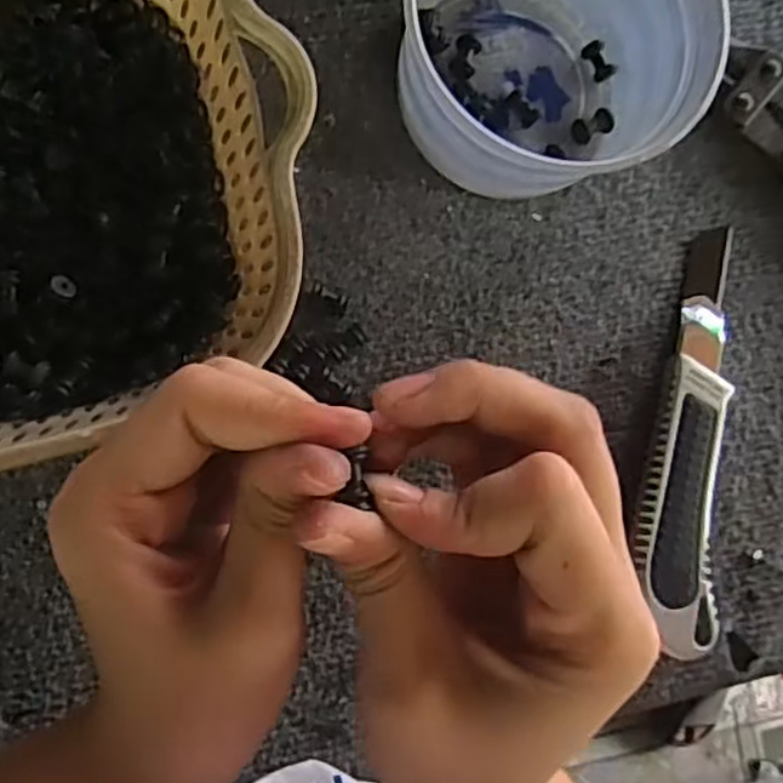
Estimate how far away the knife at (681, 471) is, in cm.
33.9
